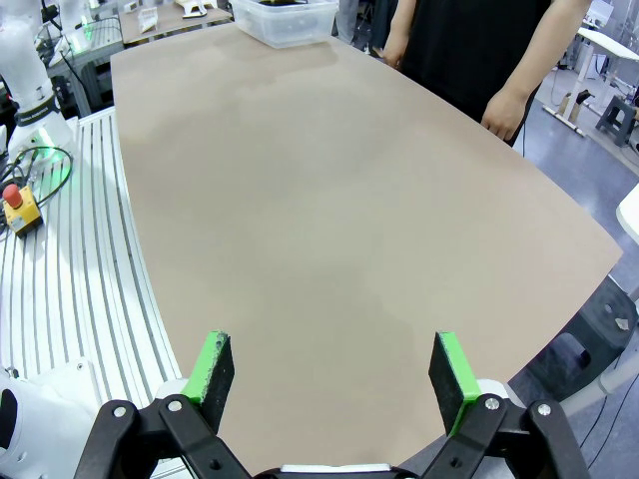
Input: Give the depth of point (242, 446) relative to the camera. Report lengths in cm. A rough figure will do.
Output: Close to 26 centimetres.
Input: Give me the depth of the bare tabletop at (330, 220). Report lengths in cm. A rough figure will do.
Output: Depth: 43 centimetres.
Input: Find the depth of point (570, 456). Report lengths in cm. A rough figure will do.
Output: Somewhere near 6 centimetres.
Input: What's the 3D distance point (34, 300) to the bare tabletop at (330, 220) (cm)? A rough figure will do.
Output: Best guess: 54 centimetres.
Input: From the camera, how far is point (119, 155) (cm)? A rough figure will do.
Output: It's roughly 76 centimetres from the lens.
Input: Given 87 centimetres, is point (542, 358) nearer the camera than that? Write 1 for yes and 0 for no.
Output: 0
